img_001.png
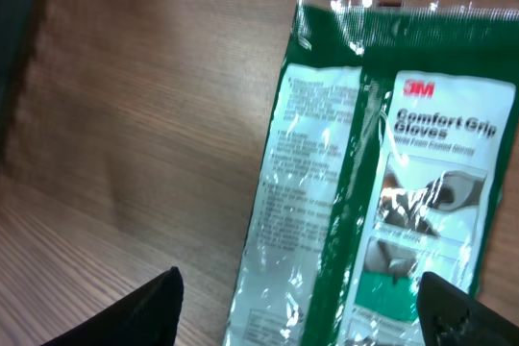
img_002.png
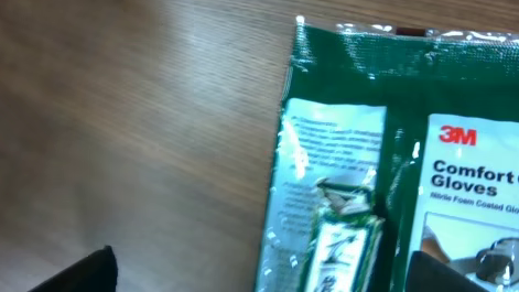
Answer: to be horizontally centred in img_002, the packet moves left.
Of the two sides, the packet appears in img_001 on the right.
